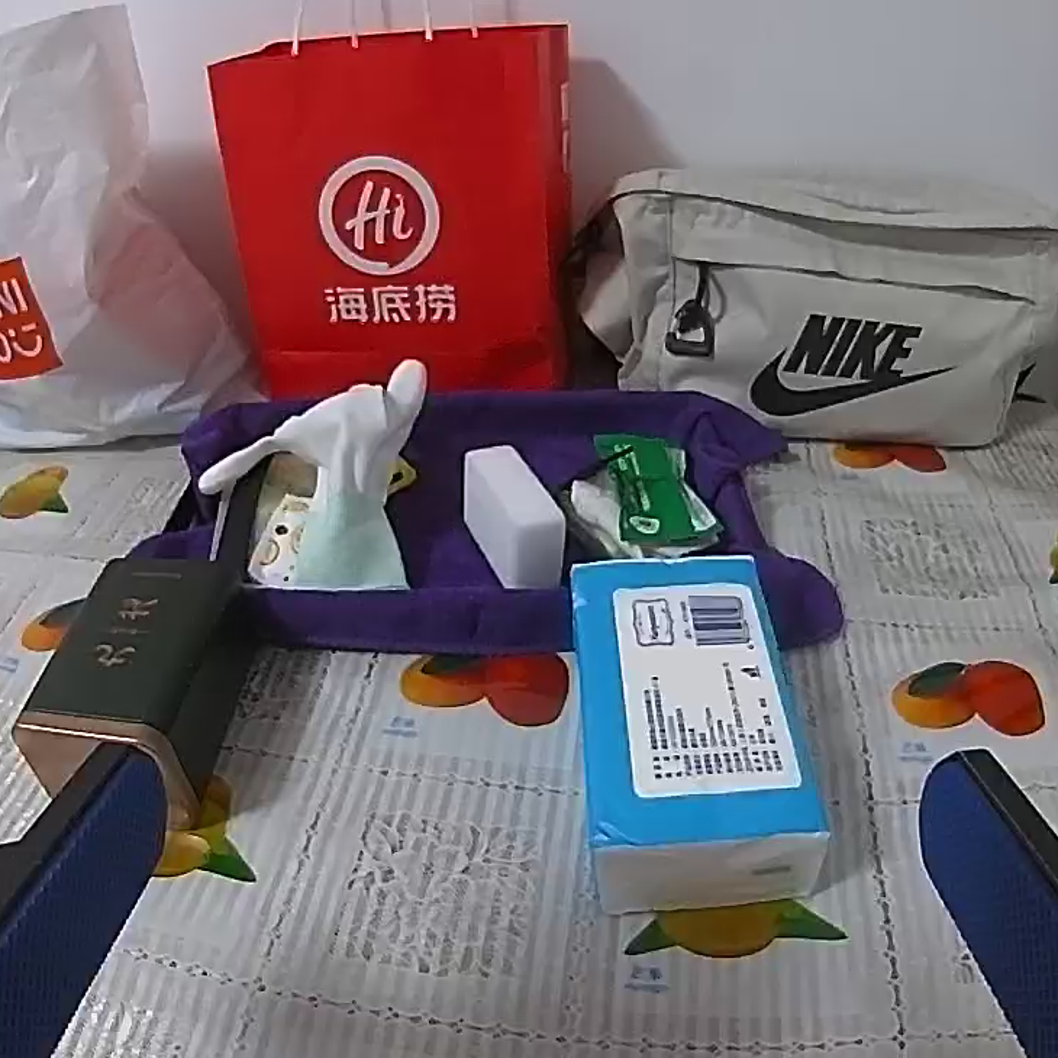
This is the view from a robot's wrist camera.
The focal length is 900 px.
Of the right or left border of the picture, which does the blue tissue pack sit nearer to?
right
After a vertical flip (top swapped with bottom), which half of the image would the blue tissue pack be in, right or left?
right
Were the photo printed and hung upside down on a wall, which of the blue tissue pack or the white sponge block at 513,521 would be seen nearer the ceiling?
the blue tissue pack
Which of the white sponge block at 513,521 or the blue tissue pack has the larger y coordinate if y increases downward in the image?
the blue tissue pack
